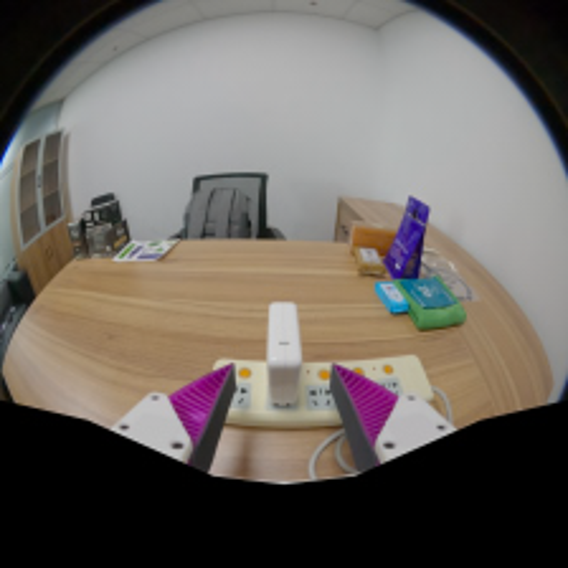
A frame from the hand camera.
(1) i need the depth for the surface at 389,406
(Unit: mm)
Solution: Estimated at 89 millimetres.
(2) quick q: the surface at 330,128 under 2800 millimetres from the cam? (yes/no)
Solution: Yes.
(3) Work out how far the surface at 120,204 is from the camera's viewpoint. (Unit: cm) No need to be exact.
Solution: Depth: 147 centimetres.
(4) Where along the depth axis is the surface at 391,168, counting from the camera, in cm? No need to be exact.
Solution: Looks like 132 centimetres.
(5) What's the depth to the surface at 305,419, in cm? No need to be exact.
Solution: The camera is 19 centimetres from the surface at 305,419.
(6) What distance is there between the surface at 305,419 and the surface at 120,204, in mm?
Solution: My estimate is 2127 millimetres.
